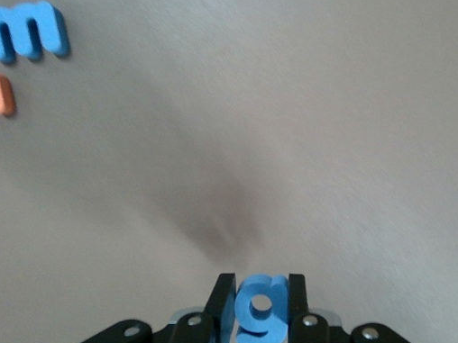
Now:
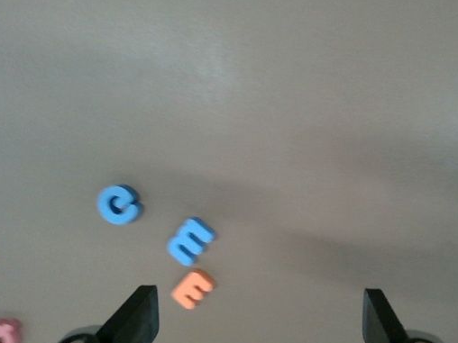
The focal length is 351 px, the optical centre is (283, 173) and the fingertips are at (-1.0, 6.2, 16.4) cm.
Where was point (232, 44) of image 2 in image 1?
out of view
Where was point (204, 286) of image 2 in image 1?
out of view
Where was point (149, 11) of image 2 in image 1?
out of view
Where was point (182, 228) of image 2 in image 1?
[27, 6]
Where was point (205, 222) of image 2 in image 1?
[64, 24]
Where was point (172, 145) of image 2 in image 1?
out of view
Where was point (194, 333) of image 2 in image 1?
out of view
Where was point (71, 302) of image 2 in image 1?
out of view
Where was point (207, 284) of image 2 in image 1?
[0, 105]
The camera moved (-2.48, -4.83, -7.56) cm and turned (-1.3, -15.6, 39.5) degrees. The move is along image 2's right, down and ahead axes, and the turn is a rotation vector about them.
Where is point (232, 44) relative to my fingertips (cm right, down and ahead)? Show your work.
Match in image 1: out of view, so can't triangulate
Depth ≈ 25.7 cm
Right of the camera = (x - centre x) × depth / focal length = (232 - 283) × 25.7 / 351 = -3.7 cm
Down from the camera = (y - centre y) × depth / focal length = (44 - 173) × 25.7 / 351 = -9.4 cm
Offset = (right, down, depth) - fingertips = (-3.7, -9.4, 25.7) - (-1.0, 6.2, 16.4) = (-2.7, -15.6, 9.3) cm
Between the fingers? no
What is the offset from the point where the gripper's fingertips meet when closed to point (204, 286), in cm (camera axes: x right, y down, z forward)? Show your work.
Match in image 1: out of view, so can't triangulate
Depth ≈ 28.4 cm
Right of the camera ≈ -6.4 cm
Down from the camera ≈ 9.3 cm
Offset = (right, down, depth) - fingertips = (-6.4, 9.3, 28.4) - (-1.0, 6.2, 16.4) = (-5.4, 3.1, 12.0) cm
Between the fingers? no
